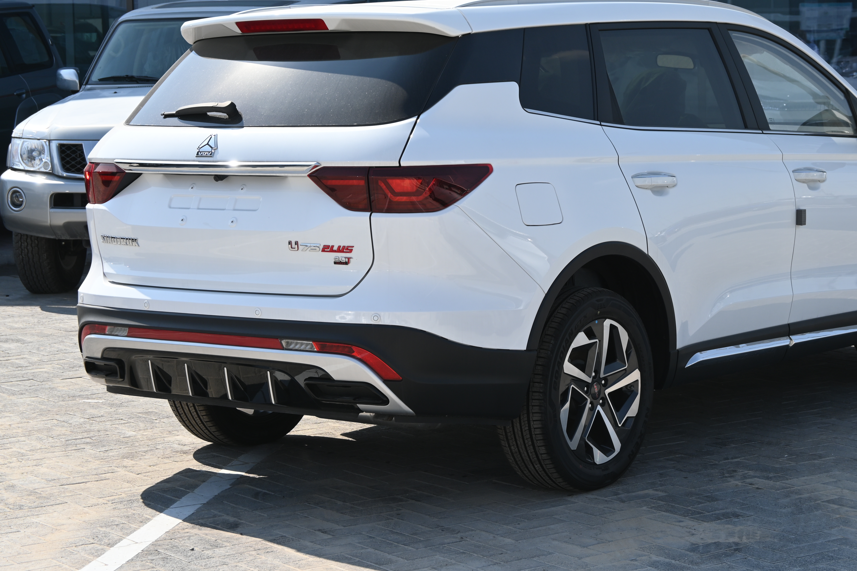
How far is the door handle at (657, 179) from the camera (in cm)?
732.2
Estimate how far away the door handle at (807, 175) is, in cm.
815.4
